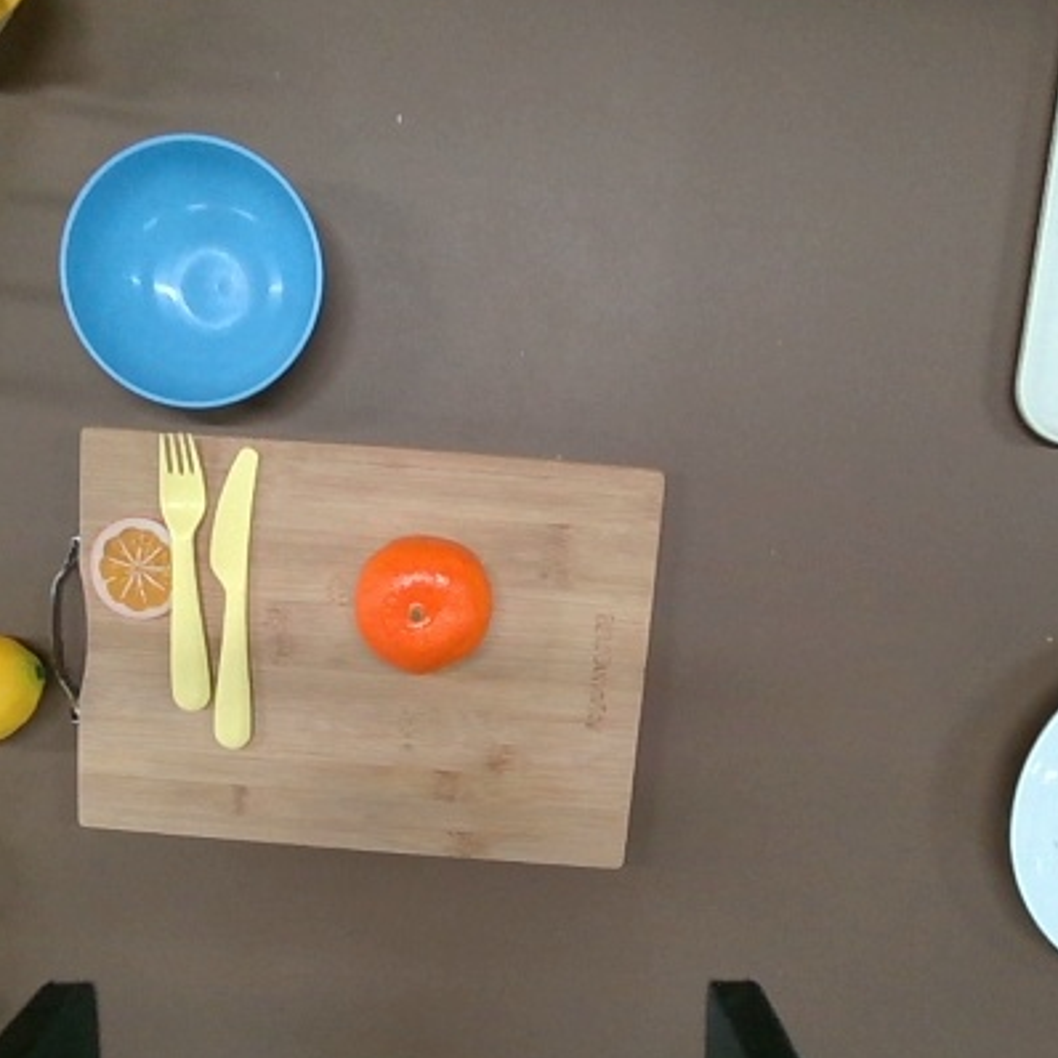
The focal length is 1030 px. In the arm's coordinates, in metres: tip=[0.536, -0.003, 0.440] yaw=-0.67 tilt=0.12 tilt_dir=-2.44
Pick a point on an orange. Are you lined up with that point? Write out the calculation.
Orange: pixel (423, 588)
Spot straight below the gripper: (469, 583)
Error right in the image: about -0.023 m
Error up in the image: about -0.002 m
Image right, in the arm's axes = (cos(yaw), sin(yaw)) = (cos(-0.67), sin(-0.67)) = (0.784, -0.621)
Image up, in the arm's axes = (-sin(yaw), cos(yaw)) = (0.621, 0.784)
Move = error right * image right + error up * image up = -0.023 * (0.784, -0.621) + (-0.002) * (0.621, 0.784) = (-0.019, 0.013) m
Goal = tip + move = (0.536, -0.003) + (-0.019, 0.013) = (0.517, 0.010) m
Length of the move = sqrt((-0.019)^2 + 0.013^2) = 0.023 m
Lined up (within 0.02 m)? 0.023 >= 0.02, so no
